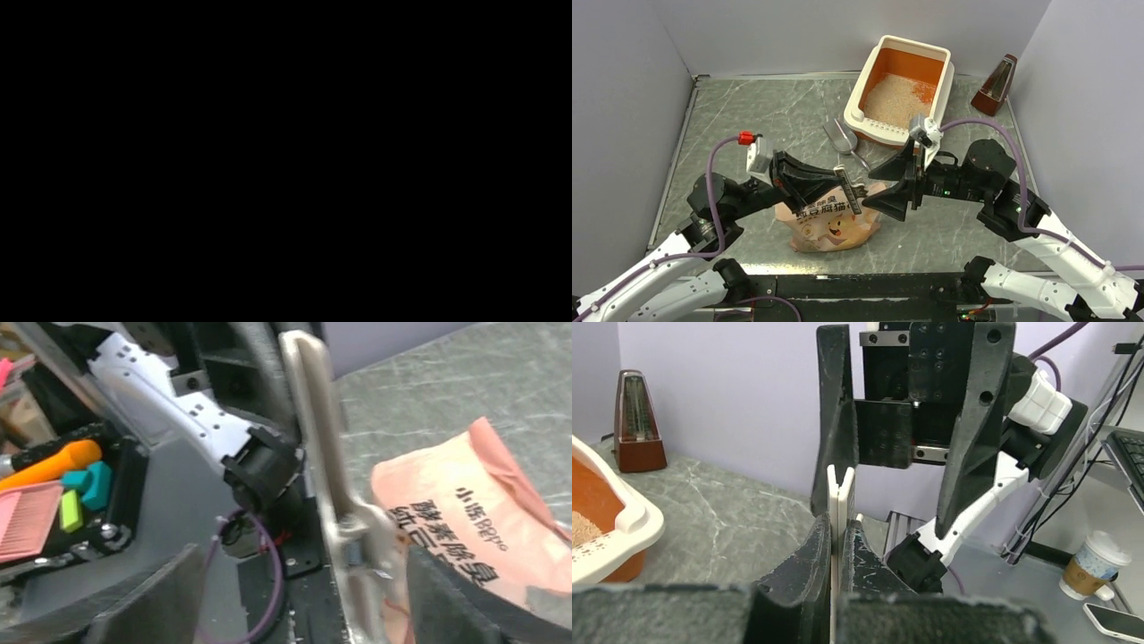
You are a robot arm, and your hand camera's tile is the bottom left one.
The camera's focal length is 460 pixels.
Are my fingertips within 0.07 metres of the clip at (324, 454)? Yes
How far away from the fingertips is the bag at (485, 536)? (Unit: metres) Right now, the bag at (485, 536) is 0.255 metres from the gripper tips.
